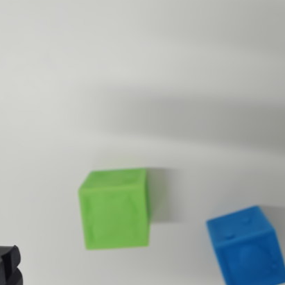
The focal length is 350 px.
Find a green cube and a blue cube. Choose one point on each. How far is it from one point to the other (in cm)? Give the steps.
Green cube: at (115, 207), depth ≈ 28.6 cm
Blue cube: at (247, 250), depth ≈ 30.3 cm
Difference across the image ≈ 11.8 cm
Depth difference = 30.3 − 28.6 = 1.7 cm
Distance = √(difference across the image² + depth difference²) = √(11.8² + 1.7²) = 11.9 cm
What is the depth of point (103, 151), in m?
0.328
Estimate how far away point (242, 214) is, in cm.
33.8
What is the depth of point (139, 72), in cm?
31.0
